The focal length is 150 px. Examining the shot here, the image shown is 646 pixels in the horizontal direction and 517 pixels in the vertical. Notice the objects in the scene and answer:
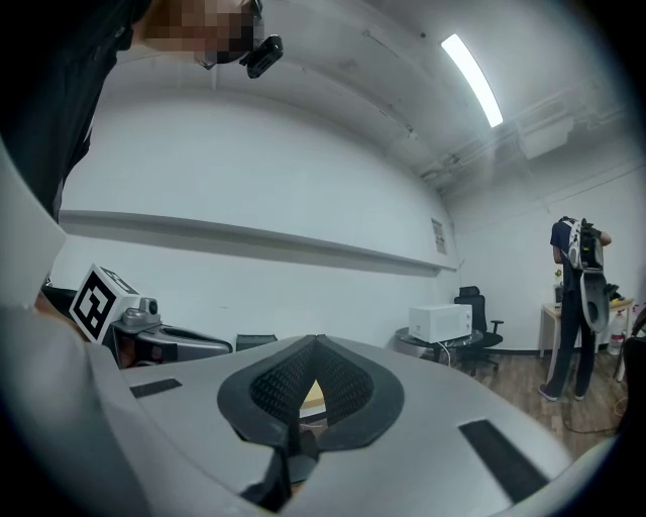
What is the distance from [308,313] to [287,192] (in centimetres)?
87.9

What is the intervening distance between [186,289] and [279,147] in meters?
1.228

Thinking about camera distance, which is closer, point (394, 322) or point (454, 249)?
point (394, 322)

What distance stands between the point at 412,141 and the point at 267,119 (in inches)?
72.69

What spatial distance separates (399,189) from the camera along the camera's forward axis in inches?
67.42

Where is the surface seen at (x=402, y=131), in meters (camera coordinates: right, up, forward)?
(1.023, 1.633, 1.505)

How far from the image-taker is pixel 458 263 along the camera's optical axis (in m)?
2.243

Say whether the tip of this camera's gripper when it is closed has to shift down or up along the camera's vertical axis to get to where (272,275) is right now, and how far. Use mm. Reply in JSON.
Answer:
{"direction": "down", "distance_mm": 63}

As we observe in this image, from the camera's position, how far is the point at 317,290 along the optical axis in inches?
44.83

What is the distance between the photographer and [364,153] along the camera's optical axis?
1558 mm

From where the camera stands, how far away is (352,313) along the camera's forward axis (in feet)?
4.056

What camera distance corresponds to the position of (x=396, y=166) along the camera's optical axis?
6.067 feet

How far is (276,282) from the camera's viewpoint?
39.88 inches

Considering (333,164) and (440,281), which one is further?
(440,281)

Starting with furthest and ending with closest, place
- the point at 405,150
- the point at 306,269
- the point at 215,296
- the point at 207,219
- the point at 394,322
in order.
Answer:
the point at 405,150 > the point at 394,322 > the point at 306,269 > the point at 215,296 > the point at 207,219

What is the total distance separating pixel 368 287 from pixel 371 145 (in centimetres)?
178.7

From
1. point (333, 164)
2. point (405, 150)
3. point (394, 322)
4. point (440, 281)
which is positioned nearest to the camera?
point (333, 164)

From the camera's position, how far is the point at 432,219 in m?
2.011

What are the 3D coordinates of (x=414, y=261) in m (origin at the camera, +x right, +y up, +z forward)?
(1.050, -0.033, 1.602)

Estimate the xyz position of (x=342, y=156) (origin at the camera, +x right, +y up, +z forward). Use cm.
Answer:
(19.9, 103.0, 136.6)

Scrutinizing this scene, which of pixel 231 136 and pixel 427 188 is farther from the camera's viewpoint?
pixel 427 188

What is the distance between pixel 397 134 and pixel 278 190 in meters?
1.815

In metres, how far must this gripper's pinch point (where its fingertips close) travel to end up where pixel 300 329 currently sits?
1.034

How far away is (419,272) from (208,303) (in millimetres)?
2224

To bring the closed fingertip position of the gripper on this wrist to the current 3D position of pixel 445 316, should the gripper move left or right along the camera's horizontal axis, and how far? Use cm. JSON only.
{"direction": "right", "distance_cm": 89.4}

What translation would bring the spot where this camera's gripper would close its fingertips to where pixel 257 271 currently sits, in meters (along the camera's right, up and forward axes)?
(-0.427, -0.034, 0.866)

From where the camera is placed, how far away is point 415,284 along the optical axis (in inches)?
67.75
